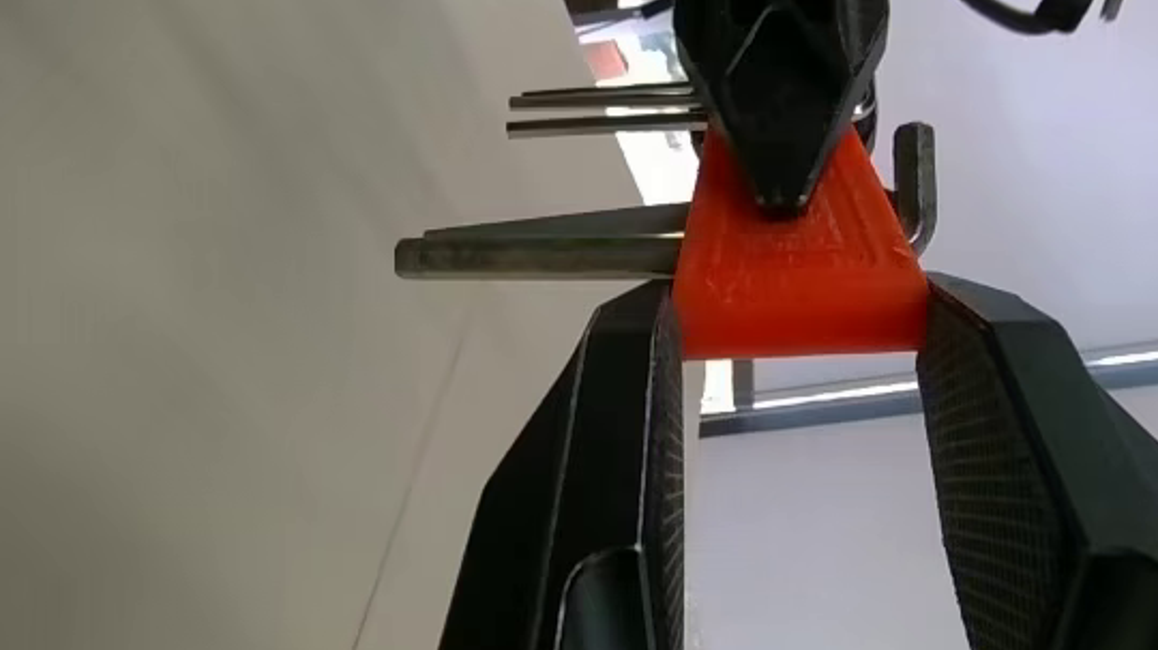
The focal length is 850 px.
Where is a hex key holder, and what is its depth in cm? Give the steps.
Position in the image: (792, 271)
Opposite edges: (680, 247), (905, 237)
Span in the image = sqrt((905 - 680)**2 + (247 - 237)**2) = 225 px
Actual span ~ 2.6 cm
Depth = focal length * actual span / span in the image = 850 * 2.6 / 225 = 9.8 cm
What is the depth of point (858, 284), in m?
0.09
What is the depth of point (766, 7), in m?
0.10
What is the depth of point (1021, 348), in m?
0.07
